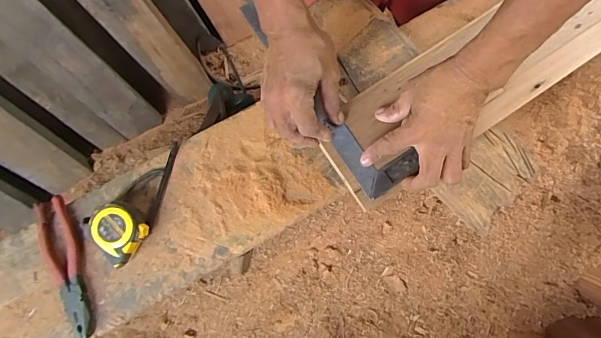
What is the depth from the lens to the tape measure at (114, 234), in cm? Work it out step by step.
Edge pixels: (96, 209), (133, 254)
Real span parallel to the image plane: about 7.7 cm
Span in the image = sqrt((133 - 96)^2 + (254 - 209)^2) = 58 px
Focal length: about 400 px
Distance from the camera = focal length * real span / span in the image = 400 * 7.7 / 58 = 53.1 cm
